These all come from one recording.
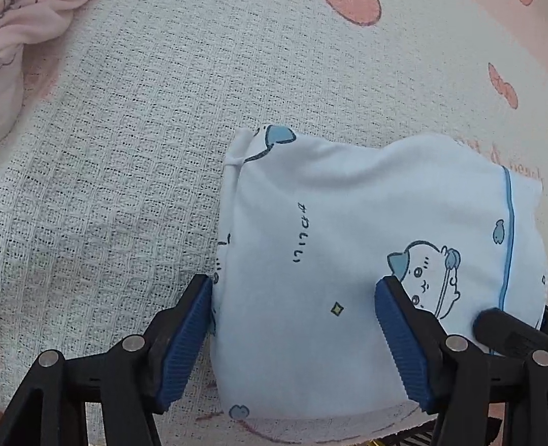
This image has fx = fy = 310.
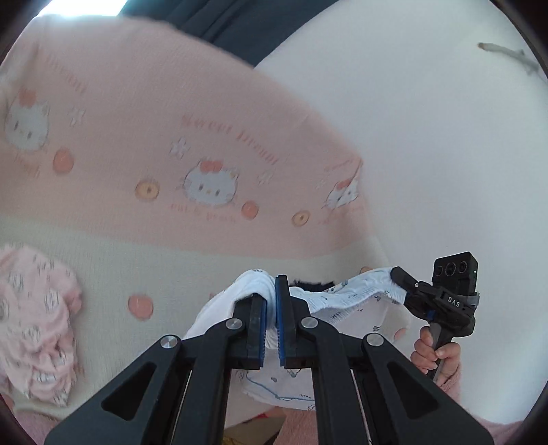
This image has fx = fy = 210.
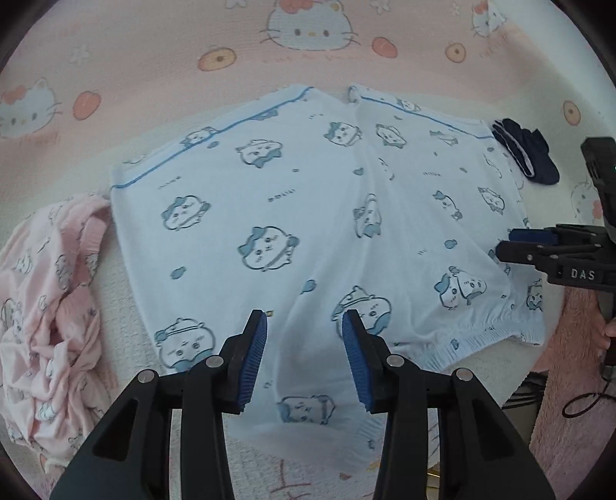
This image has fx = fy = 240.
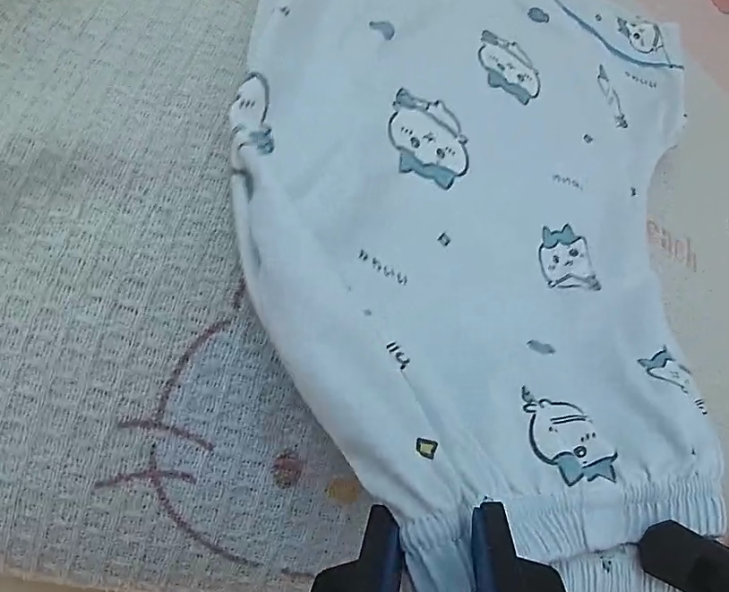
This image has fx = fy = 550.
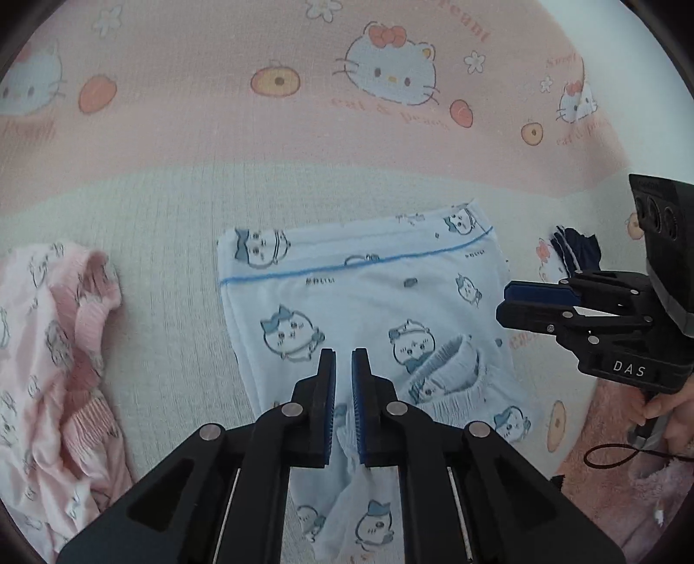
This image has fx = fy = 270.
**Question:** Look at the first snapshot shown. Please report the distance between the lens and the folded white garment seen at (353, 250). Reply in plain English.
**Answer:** Depth: 4.5 inches.

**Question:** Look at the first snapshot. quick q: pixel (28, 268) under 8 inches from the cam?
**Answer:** Yes

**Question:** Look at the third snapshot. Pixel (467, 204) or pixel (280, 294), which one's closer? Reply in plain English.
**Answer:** I'd say pixel (280, 294).

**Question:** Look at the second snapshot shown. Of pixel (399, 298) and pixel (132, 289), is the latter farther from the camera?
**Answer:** Yes

